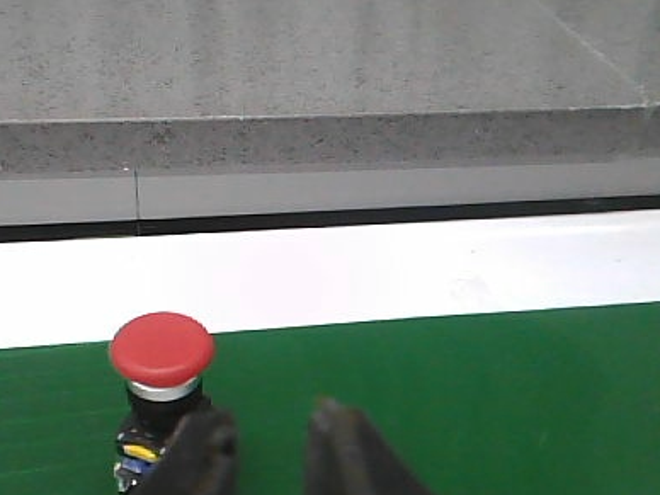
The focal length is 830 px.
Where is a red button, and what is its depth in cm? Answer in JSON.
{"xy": [159, 351], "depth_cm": 32.9}
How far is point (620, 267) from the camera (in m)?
0.602
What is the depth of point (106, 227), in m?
0.618
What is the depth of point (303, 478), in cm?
34.5
